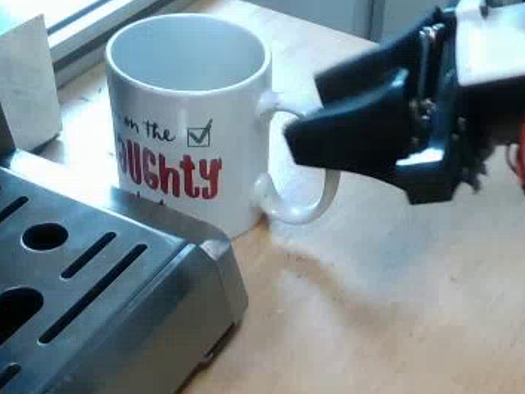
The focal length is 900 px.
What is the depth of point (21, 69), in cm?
48.5
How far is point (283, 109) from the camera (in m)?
0.44
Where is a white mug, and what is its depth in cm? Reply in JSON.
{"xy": [195, 104], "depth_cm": 41.6}
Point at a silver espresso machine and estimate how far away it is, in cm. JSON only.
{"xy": [49, 289], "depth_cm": 36.1}
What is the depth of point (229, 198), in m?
0.46
